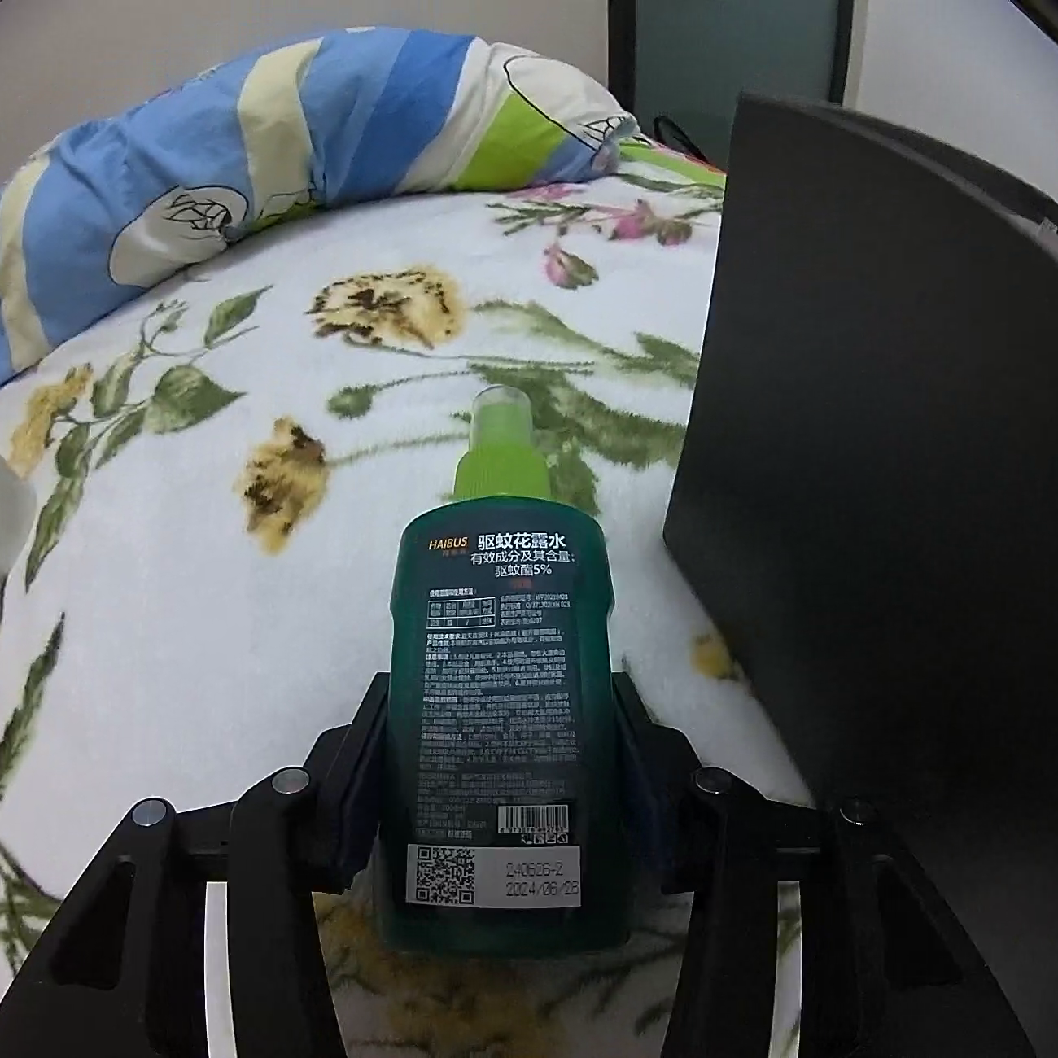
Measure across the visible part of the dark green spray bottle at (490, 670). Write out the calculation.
Physical size ~ 4.3 cm
Opposite edges: (392, 669), (610, 673)
Apparent size = sqrt((610 - 392)**2 + (673 - 669)**2) = 218 px
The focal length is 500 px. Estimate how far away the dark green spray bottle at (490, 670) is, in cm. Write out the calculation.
Depth = focal length * physical size / apparent size = 500 * 4.3 / 218 = 9.9 cm
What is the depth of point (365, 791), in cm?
8.0
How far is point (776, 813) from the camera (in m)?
0.066
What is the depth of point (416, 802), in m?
0.083
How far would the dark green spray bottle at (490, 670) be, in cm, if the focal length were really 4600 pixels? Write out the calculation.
Depth = focal length * physical size / apparent size = 4600 * 4.3 / 218 = 90.7 cm
